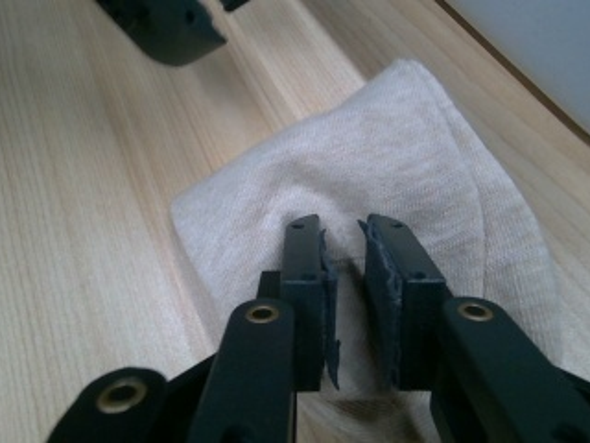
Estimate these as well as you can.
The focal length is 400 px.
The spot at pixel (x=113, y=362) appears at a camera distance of 12.0 cm.
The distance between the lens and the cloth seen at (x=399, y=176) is 9.2 cm.
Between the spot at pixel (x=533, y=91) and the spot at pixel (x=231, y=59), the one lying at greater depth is the spot at pixel (x=231, y=59).
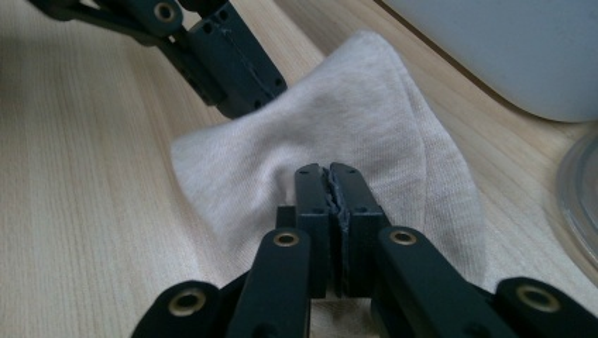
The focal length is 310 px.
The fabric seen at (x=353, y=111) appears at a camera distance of 8.9 cm.
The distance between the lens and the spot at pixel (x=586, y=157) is 11.4 cm.
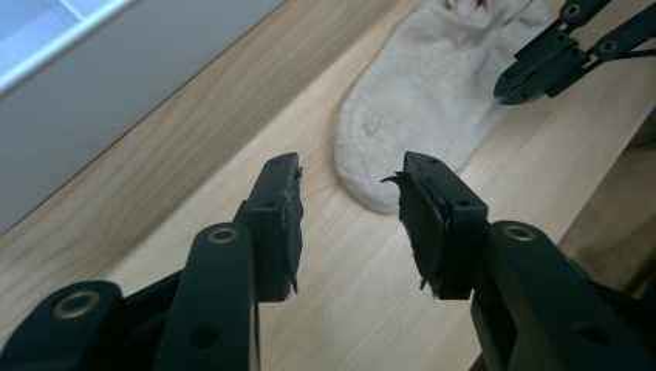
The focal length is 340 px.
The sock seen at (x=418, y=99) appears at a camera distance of 20.2 cm.
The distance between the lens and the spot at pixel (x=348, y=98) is 19.0 cm.
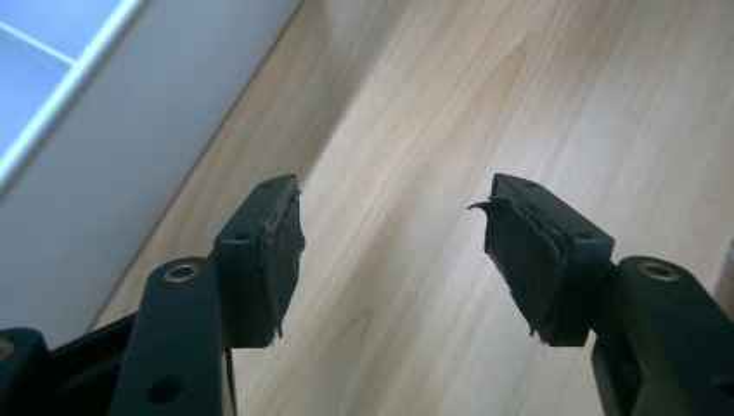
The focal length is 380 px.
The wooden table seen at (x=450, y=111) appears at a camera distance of 17.1 cm.
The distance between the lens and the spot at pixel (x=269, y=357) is 14.9 cm.
